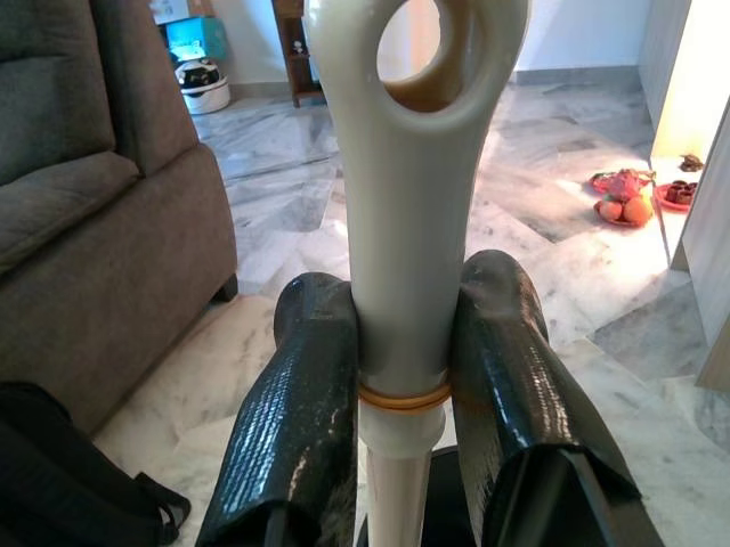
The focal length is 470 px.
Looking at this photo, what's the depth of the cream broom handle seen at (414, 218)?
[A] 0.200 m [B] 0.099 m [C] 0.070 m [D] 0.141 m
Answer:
[C] 0.070 m
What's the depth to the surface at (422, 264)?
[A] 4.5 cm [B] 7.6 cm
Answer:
[B] 7.6 cm
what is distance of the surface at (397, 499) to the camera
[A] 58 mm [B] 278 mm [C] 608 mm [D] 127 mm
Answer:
[D] 127 mm
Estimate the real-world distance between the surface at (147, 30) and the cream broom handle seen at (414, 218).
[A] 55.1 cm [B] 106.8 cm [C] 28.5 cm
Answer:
[B] 106.8 cm
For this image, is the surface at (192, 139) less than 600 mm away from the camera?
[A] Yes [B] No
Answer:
[B] No
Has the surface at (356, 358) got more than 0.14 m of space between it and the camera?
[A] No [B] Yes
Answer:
[A] No
